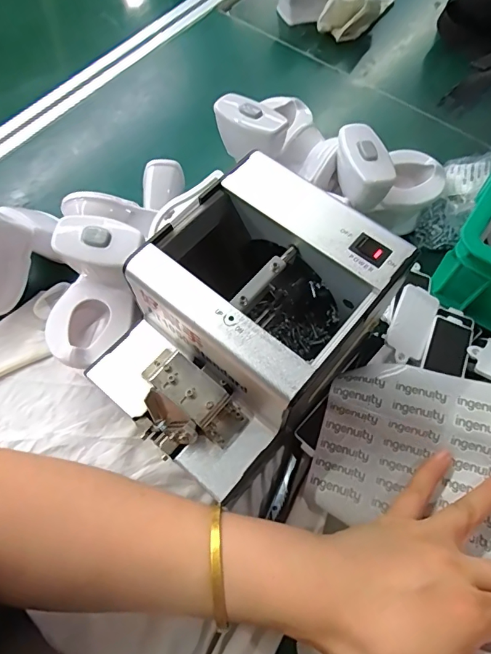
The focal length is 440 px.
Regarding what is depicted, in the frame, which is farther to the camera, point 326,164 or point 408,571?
point 326,164

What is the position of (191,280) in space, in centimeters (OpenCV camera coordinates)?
(-3.1, -2.7, 25.0)

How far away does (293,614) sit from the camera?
8.68 inches

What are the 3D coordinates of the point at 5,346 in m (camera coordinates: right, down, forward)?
(-0.209, 0.017, 0.380)

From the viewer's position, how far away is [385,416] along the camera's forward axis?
0.322 m

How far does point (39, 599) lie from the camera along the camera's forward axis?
0.236 metres

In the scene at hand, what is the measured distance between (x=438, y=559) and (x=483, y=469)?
93mm

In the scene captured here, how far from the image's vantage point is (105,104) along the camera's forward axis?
0.562 metres

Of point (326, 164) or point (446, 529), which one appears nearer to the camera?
point (446, 529)

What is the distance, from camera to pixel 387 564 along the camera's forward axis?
23.7 cm

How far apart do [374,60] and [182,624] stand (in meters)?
1.284

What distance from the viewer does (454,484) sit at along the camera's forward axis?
0.306 metres

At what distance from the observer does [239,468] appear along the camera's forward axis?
0.884 ft

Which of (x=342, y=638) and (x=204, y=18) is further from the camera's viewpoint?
(x=204, y=18)

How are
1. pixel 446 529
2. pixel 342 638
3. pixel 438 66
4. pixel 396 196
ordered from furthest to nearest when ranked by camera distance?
pixel 438 66 → pixel 396 196 → pixel 446 529 → pixel 342 638

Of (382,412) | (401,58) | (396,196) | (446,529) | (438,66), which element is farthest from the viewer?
(401,58)

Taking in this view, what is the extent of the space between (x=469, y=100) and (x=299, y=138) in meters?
0.189

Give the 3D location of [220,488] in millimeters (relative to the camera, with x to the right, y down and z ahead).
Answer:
(-15, 97, 265)

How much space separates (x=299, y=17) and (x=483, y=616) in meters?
0.650

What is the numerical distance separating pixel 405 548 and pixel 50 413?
0.280 m

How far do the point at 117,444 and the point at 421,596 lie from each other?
0.764 ft

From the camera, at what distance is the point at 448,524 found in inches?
10.68

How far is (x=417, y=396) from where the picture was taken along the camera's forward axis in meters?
0.321
